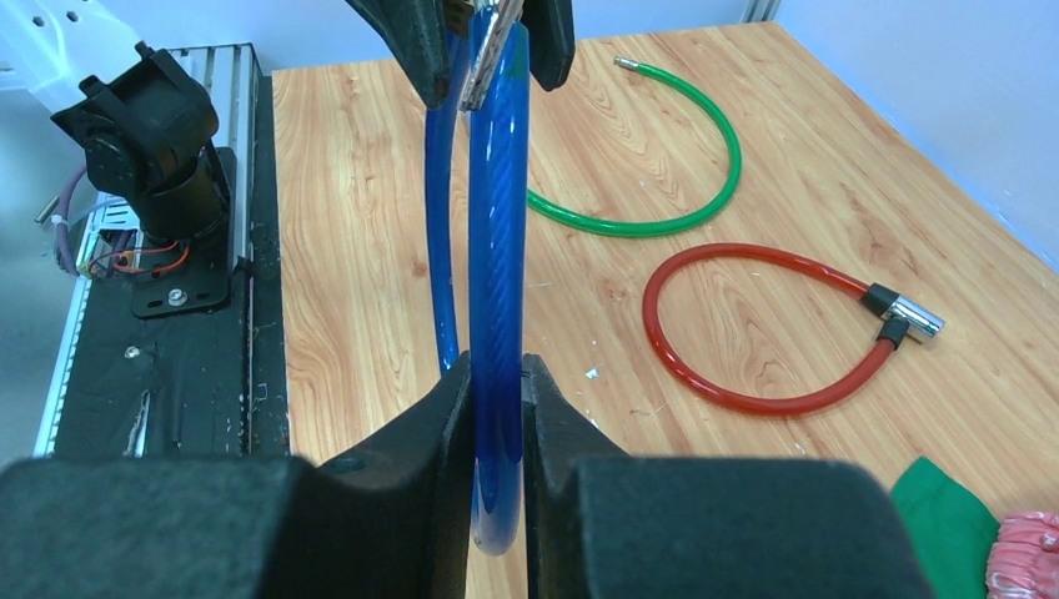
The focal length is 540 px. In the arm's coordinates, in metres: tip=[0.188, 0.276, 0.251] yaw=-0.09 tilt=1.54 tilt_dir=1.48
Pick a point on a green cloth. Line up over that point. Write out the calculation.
Green cloth: pixel (954, 527)
Spot straight below the gripper: (503, 366)
Offset right in the image ~ 0.322 m
Offset up in the image ~ 0.026 m (as if seen from straight overhead; perspective puts the point's pixel below the landing spot)
Image right, in the arm's axes = (cos(yaw), sin(yaw)) = (cos(-0.09), sin(-0.09)) = (0.996, -0.090)
Image up, in the arm's axes = (-sin(yaw), cos(yaw)) = (0.090, 0.996)
Move = offset right * image right + offset up * image up = 0.322 * (0.996, -0.090) + 0.026 * (0.090, 0.996) = (0.323, -0.003) m
Goal = tip + move = (0.188, 0.276) + (0.323, -0.003) = (0.511, 0.273) m
Length of the move = sqrt(0.323**2 + (-0.003)**2) = 0.323 m
Lined up before the move (within 0.02 m)? 0.323 >= 0.02, so no
